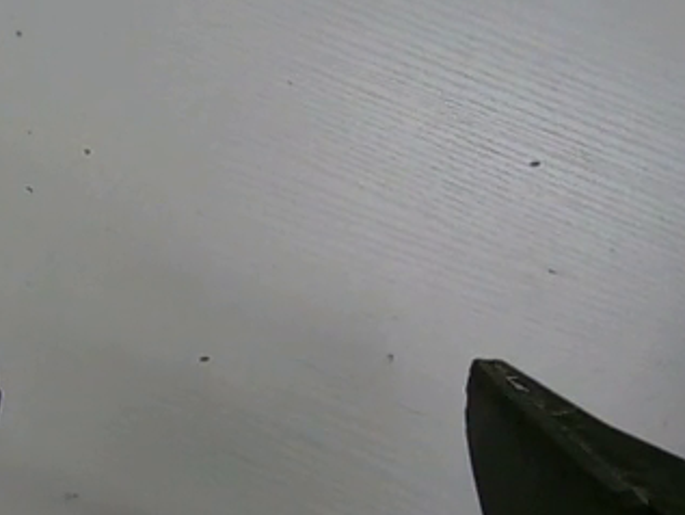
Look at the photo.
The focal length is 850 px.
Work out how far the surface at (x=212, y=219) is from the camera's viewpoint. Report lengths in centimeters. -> It's 35.2 cm away.
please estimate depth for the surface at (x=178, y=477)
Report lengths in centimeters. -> The surface at (x=178, y=477) sits about 34.4 cm away.
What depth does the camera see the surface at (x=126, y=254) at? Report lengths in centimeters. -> It's roughly 35.0 cm from the lens.
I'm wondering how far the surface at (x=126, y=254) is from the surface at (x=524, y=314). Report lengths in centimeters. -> Around 16.6 cm.
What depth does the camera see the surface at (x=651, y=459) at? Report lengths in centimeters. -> Depth: 9.9 cm.
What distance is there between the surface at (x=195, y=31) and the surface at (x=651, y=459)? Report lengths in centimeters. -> approx 30.1 cm
